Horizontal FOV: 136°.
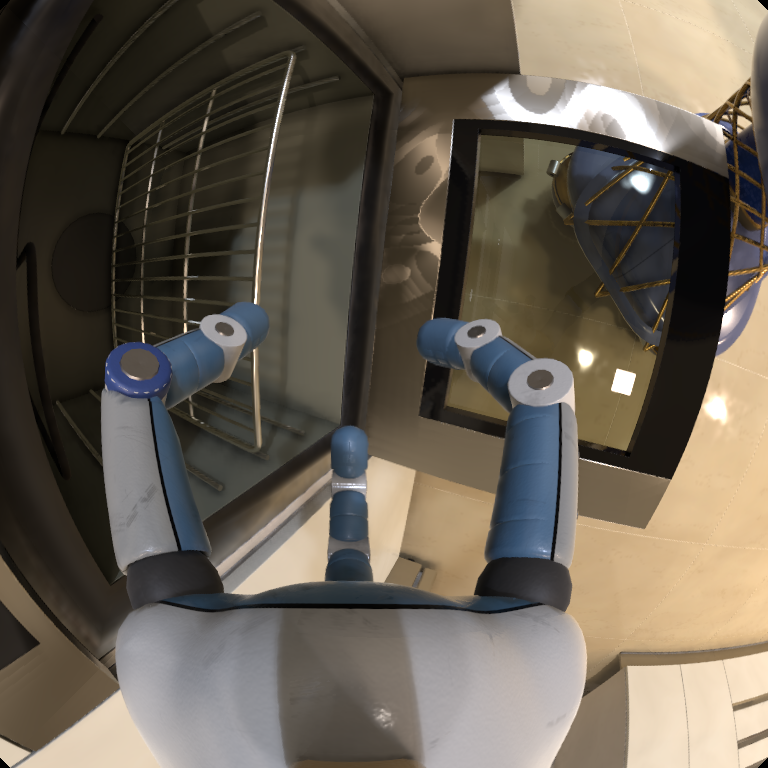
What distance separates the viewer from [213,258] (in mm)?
462

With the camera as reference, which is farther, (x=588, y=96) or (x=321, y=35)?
(x=588, y=96)

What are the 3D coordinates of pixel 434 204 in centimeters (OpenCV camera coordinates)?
(6.5, -23.0, 36.7)

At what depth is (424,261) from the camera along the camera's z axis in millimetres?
394

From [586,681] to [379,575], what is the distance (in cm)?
147.8

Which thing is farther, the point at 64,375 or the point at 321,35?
the point at 64,375

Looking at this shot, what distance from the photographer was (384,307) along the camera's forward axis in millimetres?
433

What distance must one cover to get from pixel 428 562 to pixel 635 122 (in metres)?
1.31

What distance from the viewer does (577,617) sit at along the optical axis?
87.3 centimetres

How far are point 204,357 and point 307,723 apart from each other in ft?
0.28

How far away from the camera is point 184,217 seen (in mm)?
472

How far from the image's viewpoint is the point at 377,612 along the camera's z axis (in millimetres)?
26

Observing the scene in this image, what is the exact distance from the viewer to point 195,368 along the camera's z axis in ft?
0.25

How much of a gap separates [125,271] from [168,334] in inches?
6.48

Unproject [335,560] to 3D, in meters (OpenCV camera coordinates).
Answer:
(-0.019, 0.070, 0.114)

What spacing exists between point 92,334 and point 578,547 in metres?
1.35

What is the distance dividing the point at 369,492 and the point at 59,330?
609 millimetres

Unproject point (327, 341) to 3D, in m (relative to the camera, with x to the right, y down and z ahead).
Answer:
(-0.073, -0.055, 0.411)

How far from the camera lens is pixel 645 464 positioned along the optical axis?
323 millimetres

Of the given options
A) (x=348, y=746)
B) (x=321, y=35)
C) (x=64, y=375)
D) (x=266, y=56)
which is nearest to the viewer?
(x=348, y=746)

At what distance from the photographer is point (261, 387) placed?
48.1 centimetres

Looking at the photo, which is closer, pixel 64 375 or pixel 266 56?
pixel 266 56

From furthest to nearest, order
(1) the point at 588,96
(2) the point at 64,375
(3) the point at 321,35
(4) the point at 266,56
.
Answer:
(2) the point at 64,375, (1) the point at 588,96, (4) the point at 266,56, (3) the point at 321,35
